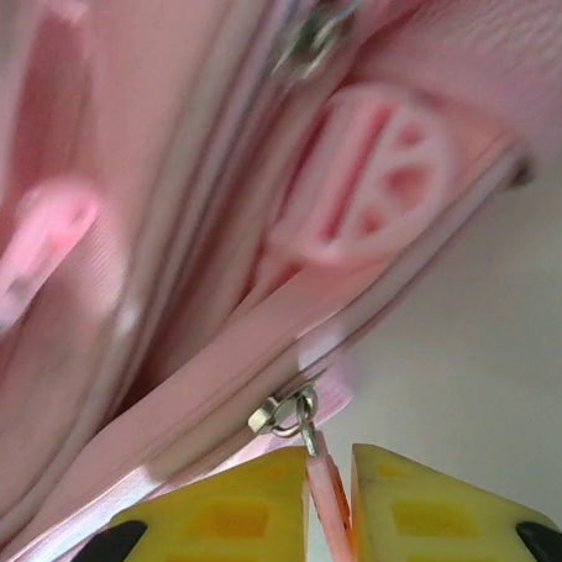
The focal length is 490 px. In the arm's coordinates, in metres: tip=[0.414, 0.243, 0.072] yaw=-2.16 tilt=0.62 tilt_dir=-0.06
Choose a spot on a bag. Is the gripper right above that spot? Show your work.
Bag: at (185, 153)
Where the gripper would land: (394, 419)
Error right in the picture ~ -0.016 m
Error up in the picture ~ 0.055 m
Picture right, in the arm's axes = (cos(yaw), sin(yaw)) = (cos(-2.16), sin(-2.16)) = (-0.556, -0.831)
Picture up, in the arm's axes = (-sin(yaw), cos(yaw)) = (0.831, -0.556)
Move = error right * picture right + error up * picture up = -0.016 * (-0.556, -0.831) + 0.055 * (0.831, -0.556) = (0.055, -0.017) m
Goal = tip + move = (0.414, 0.243) + (0.055, -0.017) = (0.469, 0.226) m
Length of the move = sqrt(0.055**2 + (-0.017)**2) = 0.058 m
Lined up (within 0.02 m)? 0.058 >= 0.02, so no
